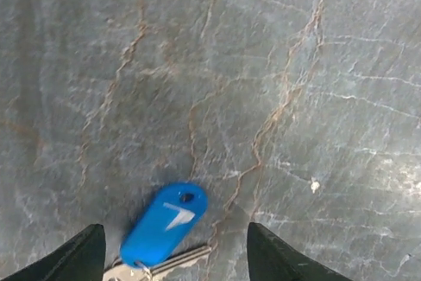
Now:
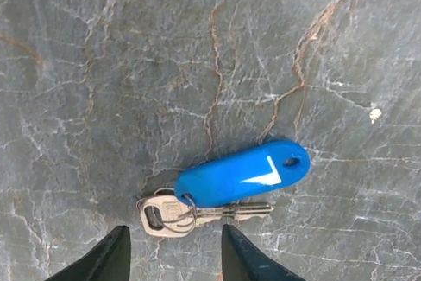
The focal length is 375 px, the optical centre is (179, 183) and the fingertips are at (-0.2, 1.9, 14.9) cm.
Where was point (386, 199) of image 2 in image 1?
[327, 251]
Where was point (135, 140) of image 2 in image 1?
[120, 208]
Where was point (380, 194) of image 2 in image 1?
[322, 247]
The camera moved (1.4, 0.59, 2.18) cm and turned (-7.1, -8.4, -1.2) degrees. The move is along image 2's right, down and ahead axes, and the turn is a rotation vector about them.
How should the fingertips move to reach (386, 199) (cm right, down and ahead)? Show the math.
Same point in image 1: (327, 251)
Lens distortion: small
Corrected for the turn = (327, 251) rotated by (7.1, 8.4, 1.2) degrees = (391, 211)
Shift in y = 211 - 199 = 12 px
Pixels from centre = 211 - 183 = 28 px
Depth = (focal length * move down - pixels from centre * move ahead) / shift = (375 * 0.59 - 28 * 2.18) / 12 = (221.25 - 61.04) / 12 = 160.21 / 12 = 13.4 cm
Right of the camera = (x - centre x) * depth / focal length = (386 - 179) * 13.4 / 375 = 7.4 cm
Down from the camera = (y - centre y) * depth / focal length = (199 - 183) * 13.4 / 375 = 0.6 cm
From the fingertips = (right, down, depth) - fingertips = (7.4, 0.6, 13.4) - (-0.2, 1.9, 14.9) = (7.6, -1.3, -1.5) cm
Between the fingers? no
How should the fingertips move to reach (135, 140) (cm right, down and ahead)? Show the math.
Same point in image 1: (120, 208)
Lens distortion: small
Corrected for the turn = (120, 208) rotated by (7.1, 8.4, 1.2) degrees = (176, 161)
Shift in x = 176 - 135 = 41 px
Pixels from centre = 176 - 179 = -3 px
Depth = (focal length * move right - pixels from centre * move ahead) / shift = (375 * 1.4 - (-3) * 2.18) / 41 = (525 - (-6.54)) / 41 = 531.54 / 41 = 13.0 cm
Right of the camera = (x - centre x) * depth / focal length = (135 - 179) * 13.0 / 375 = -1.5 cm
Down from the camera = (y - centre y) * depth / focal length = (140 - 183) * 13.0 / 375 = -1.5 cm
From the fingertips = (right, down, depth) - fingertips = (-1.5, -1.5, 13.0) - (-0.2, 1.9, 14.9) = (-1.3, -3.4, -1.9) cm
Between the fingers? no
